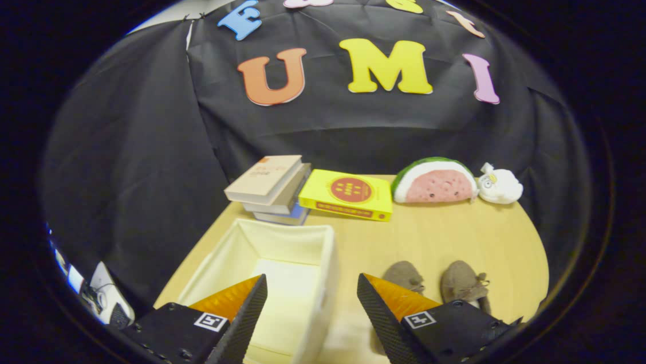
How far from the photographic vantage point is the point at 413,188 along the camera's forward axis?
1.674 feet

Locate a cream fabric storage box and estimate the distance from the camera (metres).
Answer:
[311, 237], 0.297 metres

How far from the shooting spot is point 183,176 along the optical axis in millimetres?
735

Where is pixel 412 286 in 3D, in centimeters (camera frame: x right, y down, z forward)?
(16.6, 21.3, 25.4)

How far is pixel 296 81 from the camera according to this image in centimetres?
70.3

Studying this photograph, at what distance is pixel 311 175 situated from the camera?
0.624 meters

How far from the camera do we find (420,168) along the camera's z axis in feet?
1.673

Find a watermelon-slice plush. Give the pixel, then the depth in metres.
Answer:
[434,182], 0.484 metres

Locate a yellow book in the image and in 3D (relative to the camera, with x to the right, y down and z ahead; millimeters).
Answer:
(347, 194), at (73, 40, 539)

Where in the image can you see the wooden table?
(437, 231)

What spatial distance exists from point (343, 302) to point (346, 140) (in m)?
0.711

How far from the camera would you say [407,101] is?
658 mm

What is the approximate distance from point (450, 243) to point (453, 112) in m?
0.647

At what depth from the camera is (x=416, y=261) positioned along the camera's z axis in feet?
1.172

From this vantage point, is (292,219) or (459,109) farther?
(459,109)

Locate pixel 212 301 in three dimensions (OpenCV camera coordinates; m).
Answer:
(-0.070, 0.085, 0.075)

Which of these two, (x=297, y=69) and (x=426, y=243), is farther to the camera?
(x=297, y=69)

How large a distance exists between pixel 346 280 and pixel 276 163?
20.70 inches

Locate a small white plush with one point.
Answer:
(499,184)

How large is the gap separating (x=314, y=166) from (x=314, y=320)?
2.592ft

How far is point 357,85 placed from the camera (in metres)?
0.672

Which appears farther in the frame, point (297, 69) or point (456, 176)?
point (297, 69)
